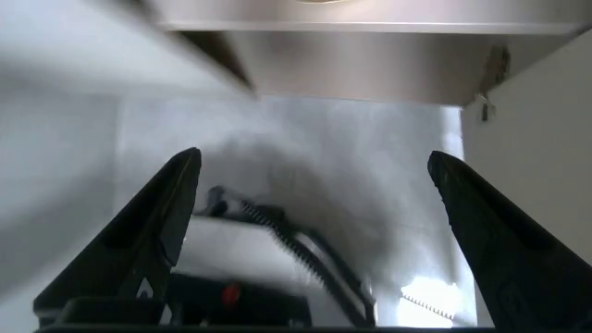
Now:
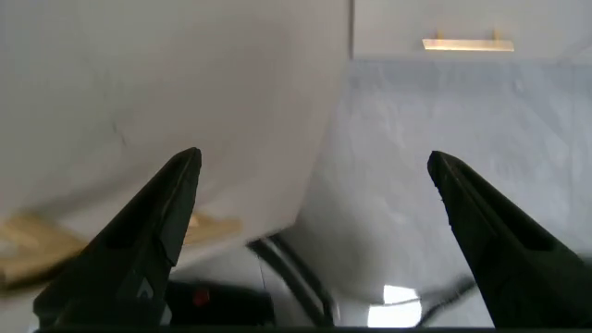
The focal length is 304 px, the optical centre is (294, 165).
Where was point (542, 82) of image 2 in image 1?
out of view
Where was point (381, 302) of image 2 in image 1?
out of view
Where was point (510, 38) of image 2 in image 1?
out of view
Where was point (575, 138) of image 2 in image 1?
out of view
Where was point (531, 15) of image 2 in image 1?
out of view
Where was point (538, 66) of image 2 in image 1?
out of view
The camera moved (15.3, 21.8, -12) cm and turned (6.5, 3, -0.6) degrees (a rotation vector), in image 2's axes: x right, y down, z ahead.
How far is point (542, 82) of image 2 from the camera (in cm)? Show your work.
Match in image 1: out of view, so can't triangulate
Depth ≈ 70.7 cm
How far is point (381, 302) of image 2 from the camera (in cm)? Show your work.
Match in image 1: out of view, so can't triangulate
Depth ≈ 71.9 cm
